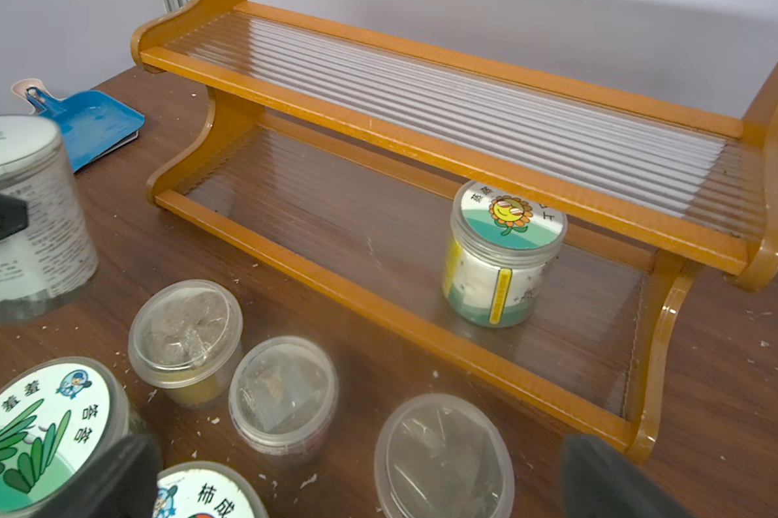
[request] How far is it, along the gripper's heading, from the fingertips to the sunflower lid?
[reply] Roughly 8.2 inches
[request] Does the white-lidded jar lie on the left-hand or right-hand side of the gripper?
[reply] Left
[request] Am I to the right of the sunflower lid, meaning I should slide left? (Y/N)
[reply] N
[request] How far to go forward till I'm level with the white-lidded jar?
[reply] Roughly 6.9 inches
